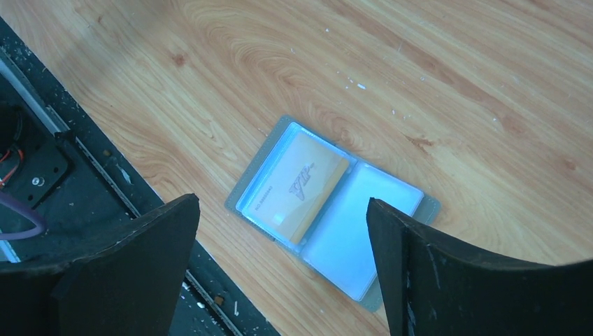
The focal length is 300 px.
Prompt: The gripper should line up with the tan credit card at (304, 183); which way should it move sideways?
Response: right

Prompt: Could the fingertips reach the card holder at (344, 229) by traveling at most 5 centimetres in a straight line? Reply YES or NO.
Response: NO

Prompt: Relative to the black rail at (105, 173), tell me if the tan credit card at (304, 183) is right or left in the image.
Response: right

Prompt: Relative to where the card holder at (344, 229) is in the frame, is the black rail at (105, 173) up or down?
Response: up

